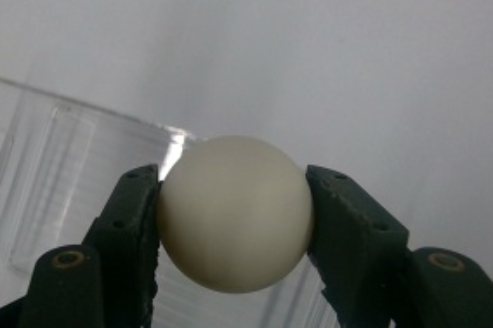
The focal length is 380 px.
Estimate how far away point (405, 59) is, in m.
0.259
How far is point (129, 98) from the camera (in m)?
0.316
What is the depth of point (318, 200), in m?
0.085
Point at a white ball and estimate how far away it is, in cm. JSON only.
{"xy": [233, 196], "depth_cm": 7.9}
